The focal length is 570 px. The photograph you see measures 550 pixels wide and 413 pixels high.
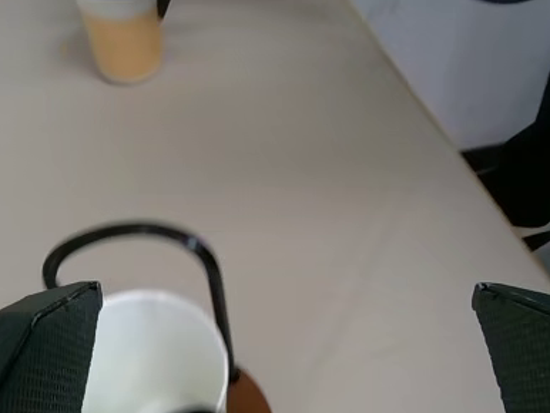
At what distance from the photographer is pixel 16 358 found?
6.6 cm

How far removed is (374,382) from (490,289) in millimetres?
199

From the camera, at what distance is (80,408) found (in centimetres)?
8.8

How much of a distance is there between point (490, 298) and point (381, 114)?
33.8cm

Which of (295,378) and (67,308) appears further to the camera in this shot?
(295,378)

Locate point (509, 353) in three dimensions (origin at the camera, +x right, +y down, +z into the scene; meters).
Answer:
(0.039, 0.025, 0.095)

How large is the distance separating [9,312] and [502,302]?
0.260 ft

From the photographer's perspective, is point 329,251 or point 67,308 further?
point 329,251

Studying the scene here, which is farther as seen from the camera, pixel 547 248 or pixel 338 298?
pixel 547 248

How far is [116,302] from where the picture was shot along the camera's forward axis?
0.206 meters

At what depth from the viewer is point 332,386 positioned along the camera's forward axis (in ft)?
0.931

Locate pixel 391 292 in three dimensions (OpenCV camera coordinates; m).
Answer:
(0.065, 0.049, 0.322)

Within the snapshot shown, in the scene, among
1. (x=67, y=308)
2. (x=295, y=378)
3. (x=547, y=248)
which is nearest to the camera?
(x=67, y=308)

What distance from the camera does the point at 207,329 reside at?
20.4cm

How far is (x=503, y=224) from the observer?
35.7 cm

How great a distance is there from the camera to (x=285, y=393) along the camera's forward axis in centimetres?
28.1

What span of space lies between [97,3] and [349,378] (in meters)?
0.311

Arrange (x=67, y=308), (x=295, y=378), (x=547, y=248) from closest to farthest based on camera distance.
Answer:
1. (x=67, y=308)
2. (x=295, y=378)
3. (x=547, y=248)

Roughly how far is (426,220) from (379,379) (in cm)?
11.5

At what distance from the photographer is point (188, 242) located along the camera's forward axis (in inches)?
7.71

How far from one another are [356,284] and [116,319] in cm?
15.8

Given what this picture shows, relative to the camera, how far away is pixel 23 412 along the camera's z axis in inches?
2.60

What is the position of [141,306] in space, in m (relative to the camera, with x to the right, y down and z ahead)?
(-0.051, 0.039, 0.211)
